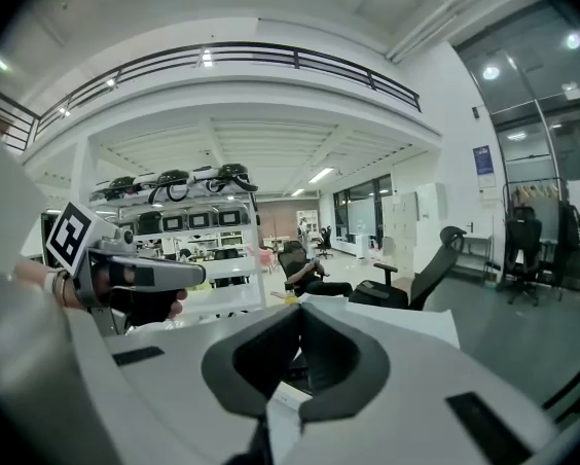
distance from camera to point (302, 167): 3.79 meters
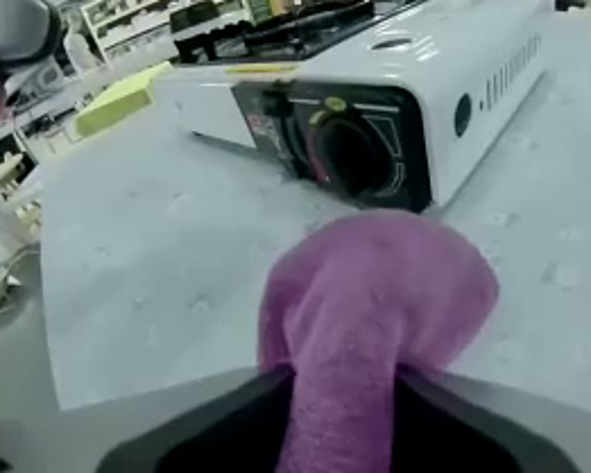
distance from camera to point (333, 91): 0.15 meters
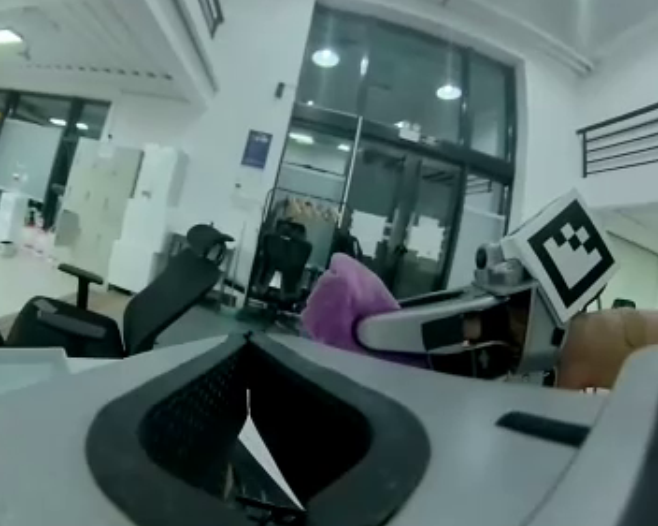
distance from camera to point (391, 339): 0.22 meters
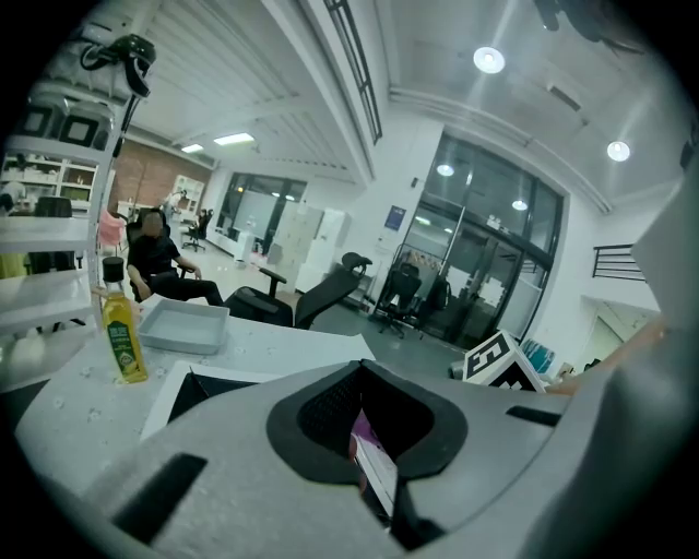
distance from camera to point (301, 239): 3.01 meters
